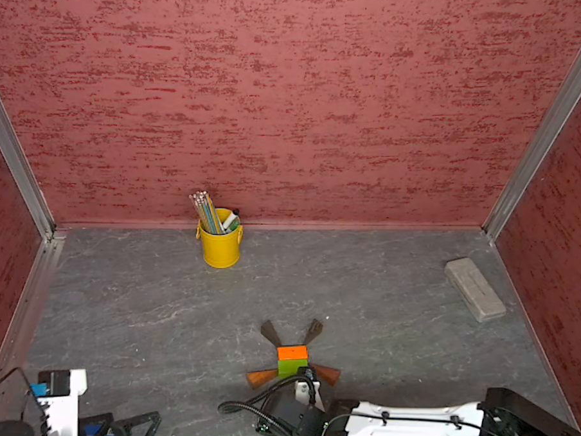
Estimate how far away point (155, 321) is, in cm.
104.7
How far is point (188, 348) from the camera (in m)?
1.01
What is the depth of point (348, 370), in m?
0.98
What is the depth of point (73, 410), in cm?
54.7
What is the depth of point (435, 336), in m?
1.03
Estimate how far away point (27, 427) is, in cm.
47.3
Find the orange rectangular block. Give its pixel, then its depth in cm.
(285, 352), 97.0 cm
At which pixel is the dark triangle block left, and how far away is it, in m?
(268, 328), 1.013 m
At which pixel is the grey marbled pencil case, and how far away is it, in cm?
(469, 282), 108.6 cm
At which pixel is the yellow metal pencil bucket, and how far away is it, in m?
(221, 251), 1.119 m
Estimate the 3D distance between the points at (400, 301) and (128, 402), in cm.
64.5
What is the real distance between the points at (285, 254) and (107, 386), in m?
0.53
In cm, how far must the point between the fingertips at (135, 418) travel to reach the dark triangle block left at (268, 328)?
43.1
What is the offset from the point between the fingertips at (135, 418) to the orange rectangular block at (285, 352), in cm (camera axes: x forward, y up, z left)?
33.2, 3.3, -23.0
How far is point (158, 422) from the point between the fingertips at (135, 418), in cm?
5.0
